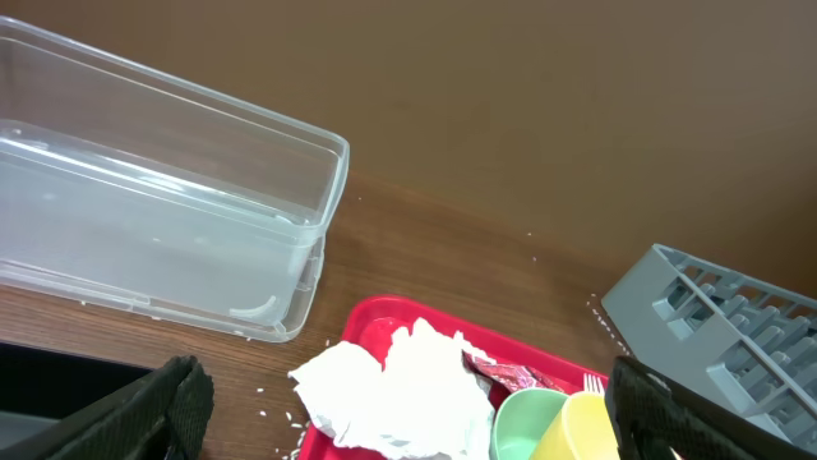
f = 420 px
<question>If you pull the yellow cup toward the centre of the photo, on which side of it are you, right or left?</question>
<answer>left</answer>
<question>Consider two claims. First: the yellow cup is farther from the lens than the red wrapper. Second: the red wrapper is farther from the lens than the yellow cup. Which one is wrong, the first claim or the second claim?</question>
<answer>the first claim</answer>
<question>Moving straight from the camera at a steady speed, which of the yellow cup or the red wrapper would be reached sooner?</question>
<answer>the yellow cup</answer>
